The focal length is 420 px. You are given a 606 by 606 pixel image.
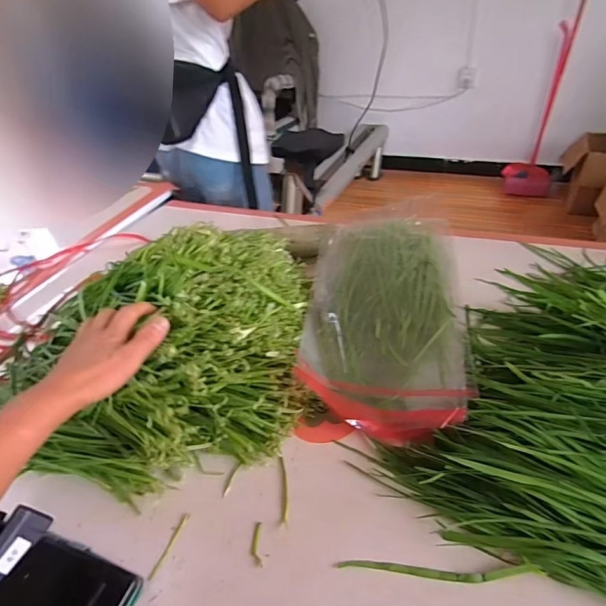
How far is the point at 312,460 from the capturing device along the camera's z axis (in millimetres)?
428

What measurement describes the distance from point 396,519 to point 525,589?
4.62 inches

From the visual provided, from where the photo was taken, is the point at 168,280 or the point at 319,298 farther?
the point at 319,298

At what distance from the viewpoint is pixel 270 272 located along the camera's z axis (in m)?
0.546

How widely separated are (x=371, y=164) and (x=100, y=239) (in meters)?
2.110

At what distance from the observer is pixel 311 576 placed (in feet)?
1.105

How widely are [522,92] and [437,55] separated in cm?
52.7

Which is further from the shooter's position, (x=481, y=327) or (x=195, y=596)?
(x=481, y=327)

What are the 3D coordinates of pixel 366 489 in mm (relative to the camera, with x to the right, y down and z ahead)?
(65, 189, 390)

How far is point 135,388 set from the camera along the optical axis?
1.369 feet

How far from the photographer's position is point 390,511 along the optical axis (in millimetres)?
371

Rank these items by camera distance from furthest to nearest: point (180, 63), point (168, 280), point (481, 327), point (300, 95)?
point (300, 95) > point (180, 63) > point (481, 327) > point (168, 280)

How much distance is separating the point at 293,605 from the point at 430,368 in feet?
0.910

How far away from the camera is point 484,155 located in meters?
2.532

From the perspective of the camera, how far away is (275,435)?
1.465 feet

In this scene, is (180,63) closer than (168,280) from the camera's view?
No

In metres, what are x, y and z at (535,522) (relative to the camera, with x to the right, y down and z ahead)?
(0.204, 0.192, 0.325)

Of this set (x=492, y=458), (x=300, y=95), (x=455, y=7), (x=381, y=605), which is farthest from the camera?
(x=300, y=95)

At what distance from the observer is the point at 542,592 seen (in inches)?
11.63

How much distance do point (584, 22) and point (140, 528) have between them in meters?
2.564

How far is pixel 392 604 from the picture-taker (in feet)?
1.028

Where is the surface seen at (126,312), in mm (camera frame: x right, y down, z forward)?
(-182, 16, 454)

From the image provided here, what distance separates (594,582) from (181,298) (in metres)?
0.452
